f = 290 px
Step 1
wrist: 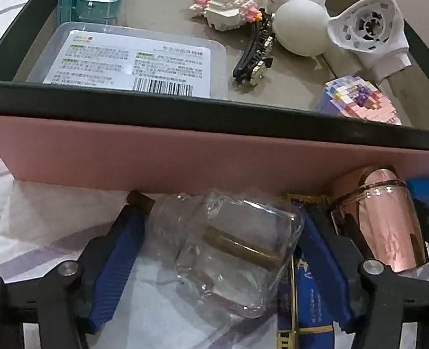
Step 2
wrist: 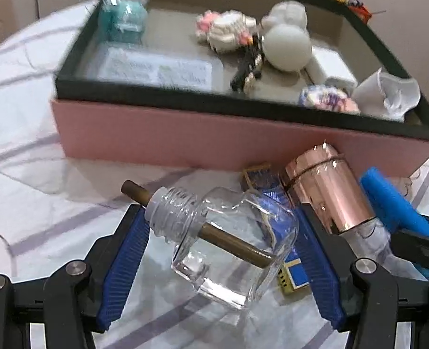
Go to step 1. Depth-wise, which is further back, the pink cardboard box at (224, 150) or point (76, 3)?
Point (76, 3).
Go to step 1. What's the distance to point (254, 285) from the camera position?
Approximately 10.4 cm.
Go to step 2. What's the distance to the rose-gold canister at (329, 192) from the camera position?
Approximately 15.6 cm.
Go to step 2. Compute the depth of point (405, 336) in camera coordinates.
Approximately 13.9 cm.
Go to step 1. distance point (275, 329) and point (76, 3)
Approximately 18.9 cm.
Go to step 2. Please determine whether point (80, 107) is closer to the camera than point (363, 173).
Yes.
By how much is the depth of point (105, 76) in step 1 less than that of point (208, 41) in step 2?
15.3 cm.
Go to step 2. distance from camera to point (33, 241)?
Approximately 12.9 cm.
